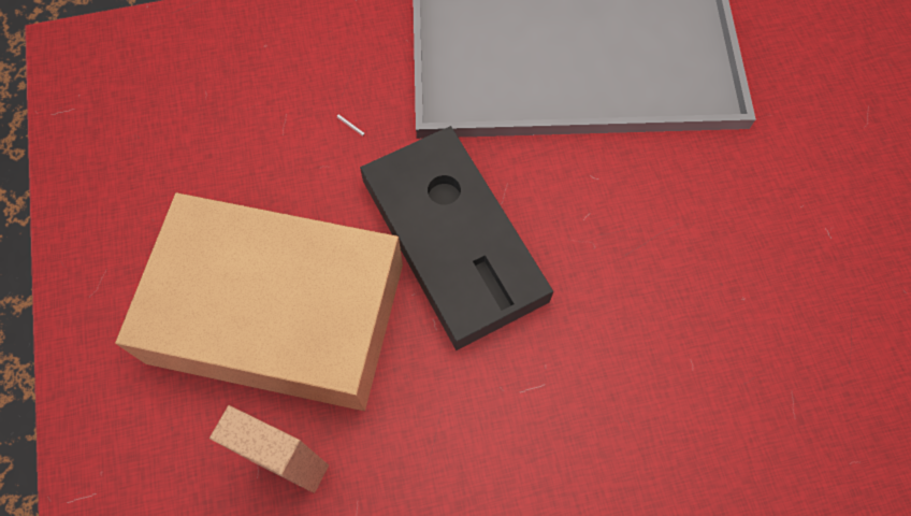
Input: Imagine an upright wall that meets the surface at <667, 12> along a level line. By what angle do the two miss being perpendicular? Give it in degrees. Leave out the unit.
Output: 0
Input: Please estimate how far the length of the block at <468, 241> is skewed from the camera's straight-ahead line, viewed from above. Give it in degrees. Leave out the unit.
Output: 29
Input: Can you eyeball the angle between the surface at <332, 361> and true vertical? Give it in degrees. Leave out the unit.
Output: 90
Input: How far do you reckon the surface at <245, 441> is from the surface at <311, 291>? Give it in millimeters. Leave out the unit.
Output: 132
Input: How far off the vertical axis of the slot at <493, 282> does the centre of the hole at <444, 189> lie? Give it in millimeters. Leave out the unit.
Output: 90
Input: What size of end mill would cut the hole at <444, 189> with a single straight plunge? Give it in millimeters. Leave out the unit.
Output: 28
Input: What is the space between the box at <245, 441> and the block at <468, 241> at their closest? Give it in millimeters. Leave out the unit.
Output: 129
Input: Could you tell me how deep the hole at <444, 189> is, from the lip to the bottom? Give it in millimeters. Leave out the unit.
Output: 15
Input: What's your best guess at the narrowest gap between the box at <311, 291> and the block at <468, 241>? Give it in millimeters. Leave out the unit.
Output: 5
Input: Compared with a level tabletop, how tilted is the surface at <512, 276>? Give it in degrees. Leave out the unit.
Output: 0
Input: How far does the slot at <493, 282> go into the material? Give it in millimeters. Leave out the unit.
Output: 13
